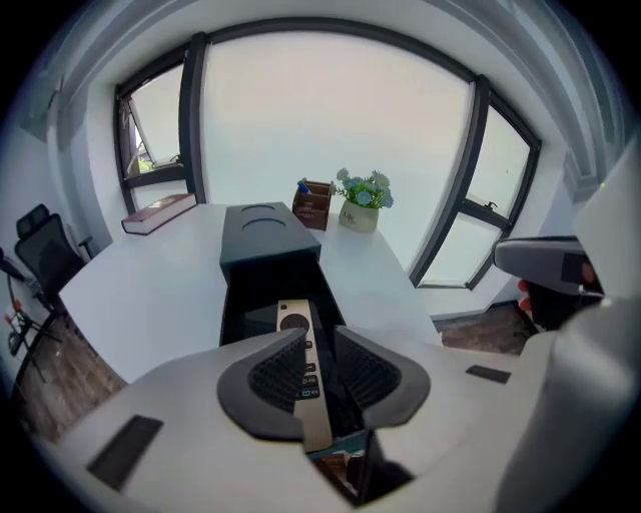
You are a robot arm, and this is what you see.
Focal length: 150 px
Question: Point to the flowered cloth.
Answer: flowered cloth not found

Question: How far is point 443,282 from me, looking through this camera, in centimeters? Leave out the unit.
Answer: 128.6

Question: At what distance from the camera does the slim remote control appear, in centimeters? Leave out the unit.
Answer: 16.8

